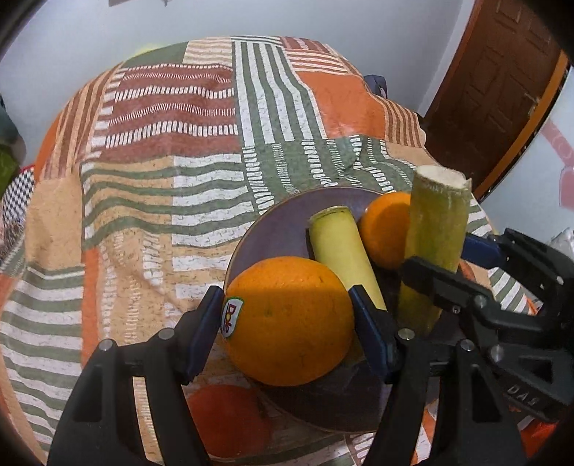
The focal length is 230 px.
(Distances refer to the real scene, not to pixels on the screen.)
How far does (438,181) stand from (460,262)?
159 millimetres

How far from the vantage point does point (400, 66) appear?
1.160m

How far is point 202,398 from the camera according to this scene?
8.7 cm

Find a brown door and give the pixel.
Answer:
[495,87]

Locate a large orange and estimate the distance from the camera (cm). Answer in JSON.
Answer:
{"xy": [287, 321], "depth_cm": 8.4}

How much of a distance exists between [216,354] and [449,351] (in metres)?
0.129

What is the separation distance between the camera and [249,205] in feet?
0.657

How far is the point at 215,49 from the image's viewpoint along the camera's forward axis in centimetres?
28.6

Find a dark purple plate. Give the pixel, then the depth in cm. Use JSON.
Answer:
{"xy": [280, 229], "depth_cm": 16.9}

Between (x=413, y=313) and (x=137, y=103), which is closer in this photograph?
(x=413, y=313)

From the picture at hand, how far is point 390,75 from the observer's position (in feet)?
3.993

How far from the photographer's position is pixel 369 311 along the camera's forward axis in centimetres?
8.8

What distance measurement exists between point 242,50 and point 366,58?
1.234m

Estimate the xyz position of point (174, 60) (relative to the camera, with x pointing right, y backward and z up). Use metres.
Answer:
(-0.179, -0.243, 0.271)

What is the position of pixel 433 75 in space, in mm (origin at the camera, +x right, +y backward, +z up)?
(1287, -1280, 1381)

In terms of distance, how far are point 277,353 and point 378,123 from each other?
32.5 centimetres

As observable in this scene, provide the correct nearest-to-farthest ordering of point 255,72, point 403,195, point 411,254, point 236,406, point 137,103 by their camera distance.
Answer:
point 236,406, point 411,254, point 403,195, point 137,103, point 255,72

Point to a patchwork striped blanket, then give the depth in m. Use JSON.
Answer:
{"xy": [159, 185], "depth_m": 0.193}

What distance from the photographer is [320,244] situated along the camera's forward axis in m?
0.150

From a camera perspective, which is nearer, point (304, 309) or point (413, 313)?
point (304, 309)

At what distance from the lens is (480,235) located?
0.702 ft
